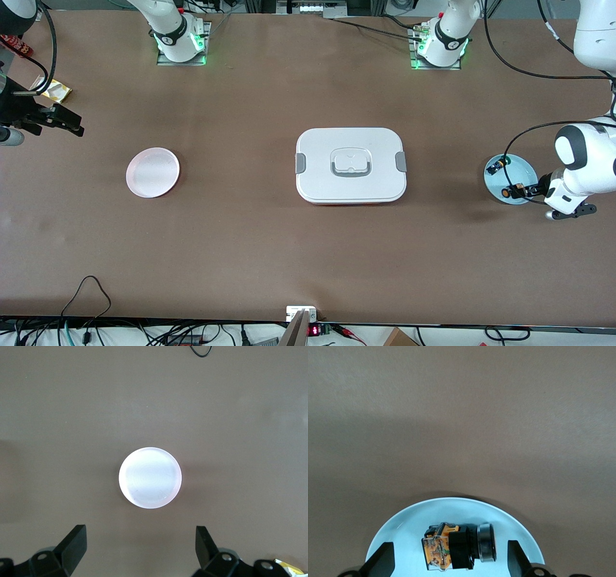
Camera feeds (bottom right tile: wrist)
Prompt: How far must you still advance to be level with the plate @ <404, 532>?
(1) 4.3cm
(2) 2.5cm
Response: 1

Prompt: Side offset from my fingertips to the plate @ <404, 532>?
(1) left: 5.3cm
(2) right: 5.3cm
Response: 1

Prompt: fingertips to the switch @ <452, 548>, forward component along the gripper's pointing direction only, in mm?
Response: 14mm

